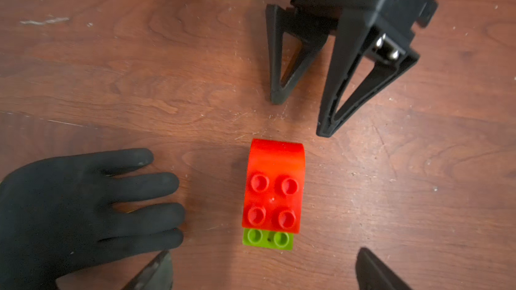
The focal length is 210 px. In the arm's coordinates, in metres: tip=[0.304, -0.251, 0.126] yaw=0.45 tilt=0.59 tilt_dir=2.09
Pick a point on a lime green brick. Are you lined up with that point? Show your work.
Lime green brick: pixel (259, 238)
Where the gripper would land: (268, 235)
Gap right in the picture ~ -0.007 m
Gap up in the picture ~ -0.005 m
Picture right, in the arm's axes = (cos(yaw), sin(yaw)) = (cos(0.45), sin(0.45)) = (0.900, 0.435)
Picture up, in the arm's axes = (-sin(yaw), cos(yaw)) = (-0.435, 0.900)
Move = gap right * picture right + gap up * picture up = -0.007 * (0.900, 0.435) + (-0.005) * (-0.435, 0.900) = (-0.004, -0.008) m
Goal = tip + move = (0.304, -0.251) + (-0.004, -0.008) = (0.300, -0.259) m
Distance to move = sqrt((-0.004)**2 + (-0.008)**2) = 0.009 m
Lined up (within 0.02 m)? 0.009 < 0.02, so yes
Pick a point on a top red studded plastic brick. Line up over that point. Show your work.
Top red studded plastic brick: pixel (275, 158)
Where the gripper would land: (268, 235)
Gap right in the picture ~ 0.004 m
Gap up in the picture ~ 0.041 m
Picture right, in the arm's axes = (cos(yaw), sin(yaw)) = (cos(0.45), sin(0.45)) = (0.900, 0.435)
Picture up, in the arm's axes = (-sin(yaw), cos(yaw)) = (-0.435, 0.900)
Move = gap right * picture right + gap up * picture up = 0.004 * (0.900, 0.435) + 0.041 * (-0.435, 0.900) = (-0.014, 0.039) m
Goal = tip + move = (0.304, -0.251) + (-0.014, 0.039) = (0.290, -0.212) m
Distance to move = sqrt((-0.014)**2 + 0.039**2) = 0.041 m
Already lined up (within 0.02 m)? 0.041 >= 0.02, so no
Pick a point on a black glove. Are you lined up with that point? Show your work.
Black glove: pixel (58, 230)
Where the gripper would land: (268, 235)
Gap right in the picture ~ -0.187 m
Gap up in the picture ~ -0.015 m (as if seen from straight overhead; perspective puts the point's pixel above the landing spot)
Picture right, in the arm's axes = (cos(yaw), sin(yaw)) = (cos(0.45), sin(0.45)) = (0.900, 0.435)
Picture up, in the arm's axes = (-sin(yaw), cos(yaw)) = (-0.435, 0.900)
Move = gap right * picture right + gap up * picture up = -0.187 * (0.900, 0.435) + (-0.015) * (-0.435, 0.900) = (-0.162, -0.095) m
Goal = tip + move = (0.304, -0.251) + (-0.162, -0.095) = (0.142, -0.346) m
Distance to move = sqrt((-0.162)**2 + (-0.095)**2) = 0.188 m
Lined up (within 0.02 m)? 0.188 >= 0.02, so no
